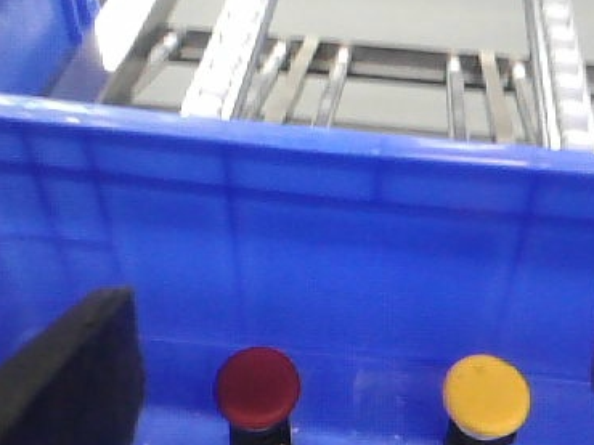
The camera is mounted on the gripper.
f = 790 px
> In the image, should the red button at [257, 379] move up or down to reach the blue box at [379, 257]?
Up.
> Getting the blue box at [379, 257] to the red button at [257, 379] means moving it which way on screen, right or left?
Left.
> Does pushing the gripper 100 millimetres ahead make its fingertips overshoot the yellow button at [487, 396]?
No.
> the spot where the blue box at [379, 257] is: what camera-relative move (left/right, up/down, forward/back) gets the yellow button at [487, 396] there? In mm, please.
Left: 46 millimetres; up: 54 millimetres; forward: 38 millimetres.
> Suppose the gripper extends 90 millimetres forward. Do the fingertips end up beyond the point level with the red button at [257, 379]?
No.
